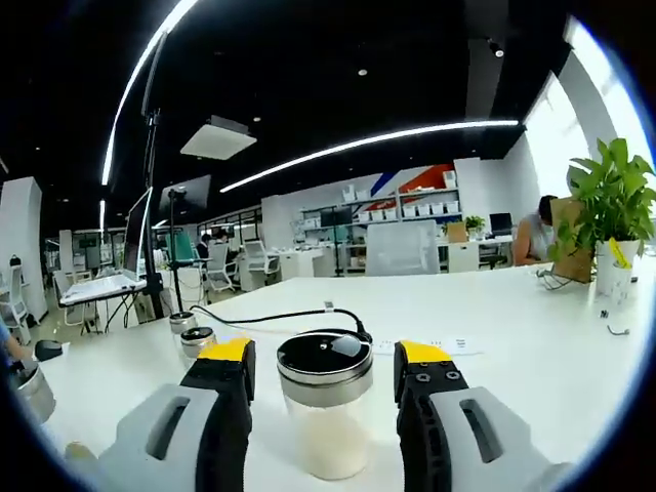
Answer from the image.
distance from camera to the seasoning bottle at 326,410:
0.085 m
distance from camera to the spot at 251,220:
5.553 m
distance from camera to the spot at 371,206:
5.221 m
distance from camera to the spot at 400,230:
1.232 m
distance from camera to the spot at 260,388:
0.222 m
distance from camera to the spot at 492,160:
3.647 m
